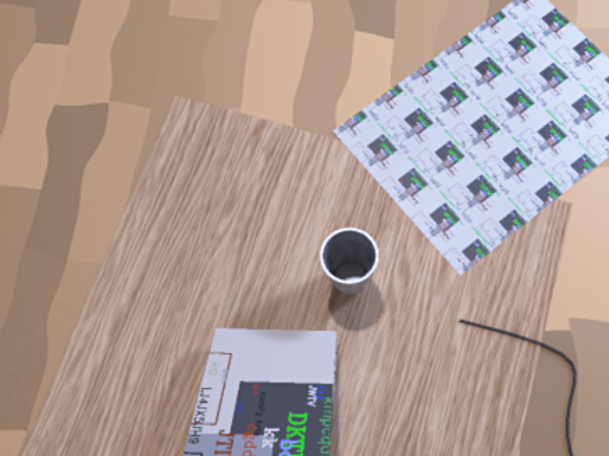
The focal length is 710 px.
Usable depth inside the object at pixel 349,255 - 75 millimetres
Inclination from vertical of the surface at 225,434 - 58 degrees
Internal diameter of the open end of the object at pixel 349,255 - 48 millimetres
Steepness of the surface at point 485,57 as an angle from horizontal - 0 degrees
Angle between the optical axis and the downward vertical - 20 degrees
